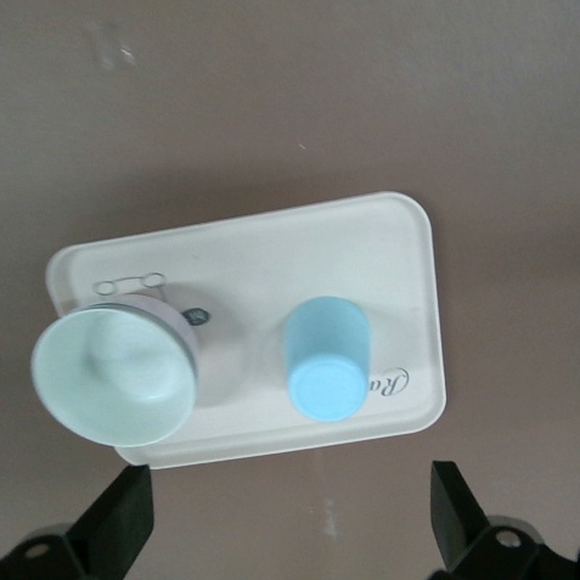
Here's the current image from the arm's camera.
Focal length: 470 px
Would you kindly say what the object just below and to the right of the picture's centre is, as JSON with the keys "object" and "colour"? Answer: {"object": "cup", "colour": "light blue"}
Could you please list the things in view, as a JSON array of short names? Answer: ["white rectangular tray", "pale round bowl", "light blue cup", "black gripper fingers", "brownish-grey surface"]
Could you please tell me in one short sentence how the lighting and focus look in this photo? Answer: The lighting is soft and rather dim, and the image is slightly soft in focus.
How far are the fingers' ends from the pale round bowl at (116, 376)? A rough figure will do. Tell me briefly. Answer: I estimate 0.29 meters.
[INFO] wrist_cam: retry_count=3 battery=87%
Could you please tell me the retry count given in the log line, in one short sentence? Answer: The retry count in the log line is 3.
